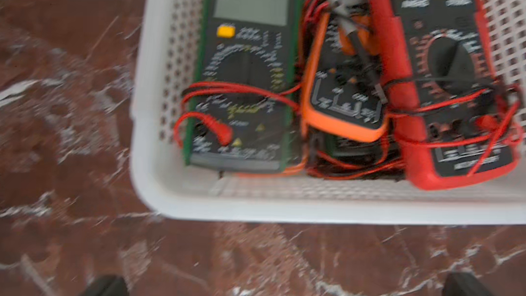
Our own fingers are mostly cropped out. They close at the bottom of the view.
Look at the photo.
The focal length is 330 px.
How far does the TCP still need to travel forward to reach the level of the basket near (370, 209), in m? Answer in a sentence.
In the pointing direction, the distance still to close between the jaws and the basket near (370, 209) is 0.108m.
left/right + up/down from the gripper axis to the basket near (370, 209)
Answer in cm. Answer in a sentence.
The alignment correction needed for the basket near (370, 209) in the gripper's frame is 5.9cm to the right and 7.3cm down.
